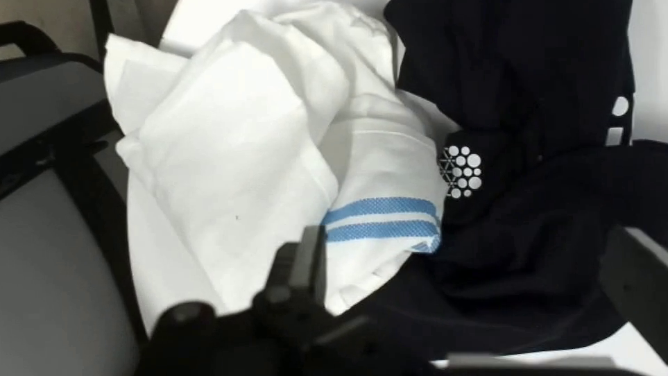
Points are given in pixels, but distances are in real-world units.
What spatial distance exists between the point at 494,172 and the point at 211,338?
29.1 cm

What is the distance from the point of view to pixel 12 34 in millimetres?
826

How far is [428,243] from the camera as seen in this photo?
1.012ft

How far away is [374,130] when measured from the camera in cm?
33.0

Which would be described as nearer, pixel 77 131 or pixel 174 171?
pixel 174 171

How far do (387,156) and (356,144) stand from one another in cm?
2.1

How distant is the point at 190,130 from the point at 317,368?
255 mm

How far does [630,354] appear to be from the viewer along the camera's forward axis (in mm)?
439

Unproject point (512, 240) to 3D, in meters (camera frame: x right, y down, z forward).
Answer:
(0.133, 0.039, 0.371)

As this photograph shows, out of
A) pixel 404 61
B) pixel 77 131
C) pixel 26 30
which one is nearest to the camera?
pixel 404 61

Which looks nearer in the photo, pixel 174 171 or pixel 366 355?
pixel 366 355

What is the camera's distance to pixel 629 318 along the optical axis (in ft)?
0.463

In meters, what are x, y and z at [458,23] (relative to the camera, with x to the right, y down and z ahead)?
(0.079, -0.104, 0.317)

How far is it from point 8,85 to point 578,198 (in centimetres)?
61.8

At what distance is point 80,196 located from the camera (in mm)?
672

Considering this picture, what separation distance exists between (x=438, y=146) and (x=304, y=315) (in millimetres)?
284

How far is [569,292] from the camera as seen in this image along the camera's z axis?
377mm

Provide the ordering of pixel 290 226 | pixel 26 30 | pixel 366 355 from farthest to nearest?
pixel 26 30 > pixel 290 226 > pixel 366 355

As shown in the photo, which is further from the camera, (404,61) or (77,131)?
(77,131)

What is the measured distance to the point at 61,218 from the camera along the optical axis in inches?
24.71

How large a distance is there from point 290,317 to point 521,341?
1.164 ft

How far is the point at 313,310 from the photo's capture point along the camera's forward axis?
4.37 inches

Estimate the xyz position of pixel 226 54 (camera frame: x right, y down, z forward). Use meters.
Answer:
(-0.062, -0.078, 0.301)
